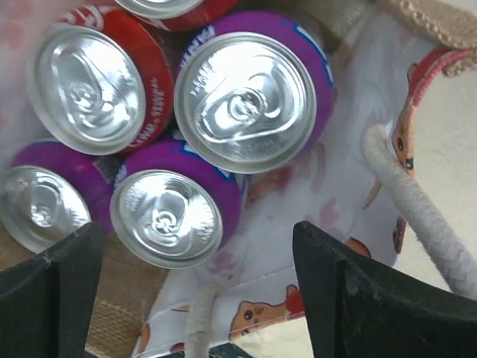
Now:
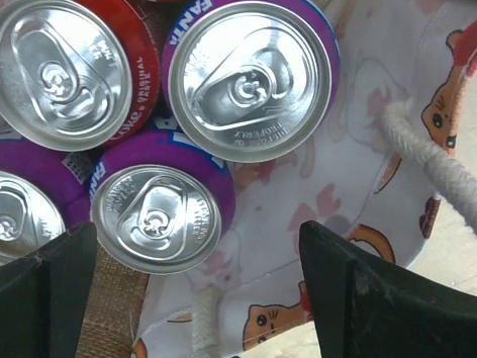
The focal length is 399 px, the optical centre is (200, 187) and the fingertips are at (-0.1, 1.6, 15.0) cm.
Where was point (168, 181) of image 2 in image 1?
[176, 185]
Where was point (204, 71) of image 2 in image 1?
[205, 91]
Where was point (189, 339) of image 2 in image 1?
[185, 325]
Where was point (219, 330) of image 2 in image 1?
[212, 320]
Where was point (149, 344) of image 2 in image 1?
[152, 328]
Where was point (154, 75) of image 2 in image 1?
[168, 93]
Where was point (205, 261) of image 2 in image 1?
[211, 260]
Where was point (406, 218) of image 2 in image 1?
[384, 233]
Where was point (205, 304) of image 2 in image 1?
[202, 296]
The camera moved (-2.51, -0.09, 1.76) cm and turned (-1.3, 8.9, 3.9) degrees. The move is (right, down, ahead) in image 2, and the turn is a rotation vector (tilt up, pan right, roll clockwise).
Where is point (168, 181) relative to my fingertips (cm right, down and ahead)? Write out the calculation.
Match in image 1: (176, 185)
Lens distortion: small
Without the rotation = (176, 185) rotated by (1.3, -8.9, -3.9) degrees = (112, 180)
Disparity in x = 112 - 168 = -56 px
Pixels from centre = 112 - 200 = -88 px
Depth = (focal length * move right - pixels from centre * move ahead) / disparity = (399 * (-2.51) - (-88) * 1.76) / (-56) = (-1001.49 - (-154.88)) / (-56) = -846.61 / (-56) = 15.1 cm
Right of the camera = (x - centre x) * depth / focal length = (168 - 200) * 15.1 / 399 = -1.2 cm
Down from the camera = (y - centre y) * depth / focal length = (181 - 187) * 15.1 / 399 = -0.2 cm
Offset = (right, down, depth) - fingertips = (-1.2, -0.2, 15.1) - (-0.1, 1.6, 15.0) = (-1.1, -1.8, 0.1) cm
Between the fingers? maybe
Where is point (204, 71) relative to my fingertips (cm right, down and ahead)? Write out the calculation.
Match in image 1: (205, 91)
Lens distortion: small
Without the rotation = (205, 91) rotated by (1.3, -8.9, -3.9) degrees = (136, 82)
Disparity in x = 136 - 204 = -68 px
Pixels from centre = 136 - 200 = -64 px
Depth = (focal length * move right - pixels from centre * move ahead) / disparity = (399 * (-2.51) - (-64) * 1.76) / (-68) = (-1001.49 - (-112.64)) / (-68) = -888.85 / (-68) = 13.1 cm
Right of the camera = (x - centre x) * depth / focal length = (204 - 200) * 13.1 / 399 = 0.1 cm
Down from the camera = (y - centre y) * depth / focal length = (71 - 187) * 13.1 / 399 = -3.8 cm
Offset = (right, down, depth) - fingertips = (0.1, -3.8, 13.1) - (-0.1, 1.6, 15.0) = (0.2, -5.4, -1.9) cm
Between the fingers? no
